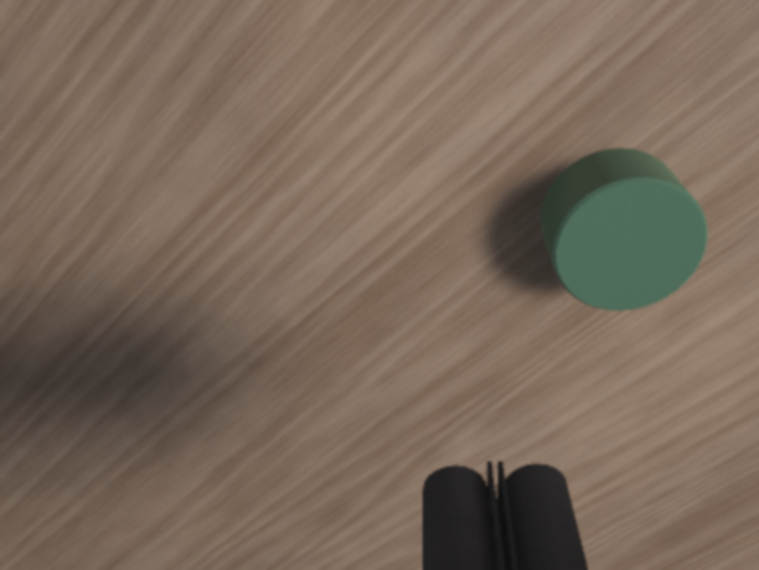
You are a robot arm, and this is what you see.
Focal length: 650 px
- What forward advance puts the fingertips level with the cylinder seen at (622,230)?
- 9.9 cm
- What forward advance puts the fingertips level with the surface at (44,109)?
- 12.4 cm
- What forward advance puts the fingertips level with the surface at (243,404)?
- 12.9 cm
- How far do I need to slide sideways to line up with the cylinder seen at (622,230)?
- right 4.9 cm
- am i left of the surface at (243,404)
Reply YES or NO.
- NO
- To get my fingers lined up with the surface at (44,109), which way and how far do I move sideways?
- left 13.5 cm
